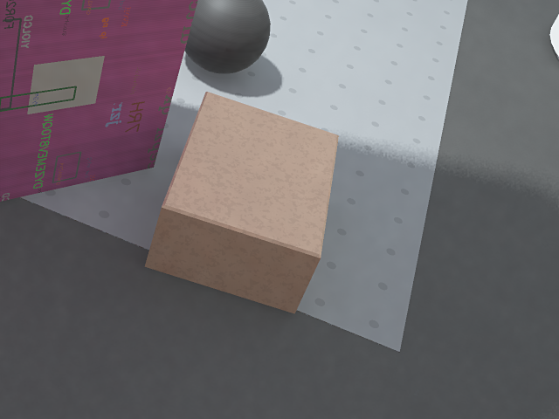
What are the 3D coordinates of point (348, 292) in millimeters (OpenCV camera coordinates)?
(24, 29, 310)

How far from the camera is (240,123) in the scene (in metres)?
0.316

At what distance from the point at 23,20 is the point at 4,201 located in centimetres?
7.1

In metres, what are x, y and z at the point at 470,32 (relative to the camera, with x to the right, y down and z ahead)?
(0.107, -0.099, 0.495)

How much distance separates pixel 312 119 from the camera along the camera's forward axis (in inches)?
15.11

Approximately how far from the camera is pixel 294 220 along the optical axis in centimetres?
28.5

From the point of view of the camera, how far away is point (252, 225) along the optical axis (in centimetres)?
27.8

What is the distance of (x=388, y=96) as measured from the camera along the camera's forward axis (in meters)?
0.417

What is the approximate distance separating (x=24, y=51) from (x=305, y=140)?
0.353 feet

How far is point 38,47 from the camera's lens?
25.8cm

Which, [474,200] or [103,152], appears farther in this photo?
[474,200]

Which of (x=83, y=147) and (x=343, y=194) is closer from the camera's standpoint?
(x=83, y=147)

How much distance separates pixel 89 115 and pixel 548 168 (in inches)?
8.83

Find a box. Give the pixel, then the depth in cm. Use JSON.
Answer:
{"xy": [247, 204], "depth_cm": 28.4}

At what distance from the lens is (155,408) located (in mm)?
252

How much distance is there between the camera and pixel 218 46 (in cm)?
36.3

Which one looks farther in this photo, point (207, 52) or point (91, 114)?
point (207, 52)
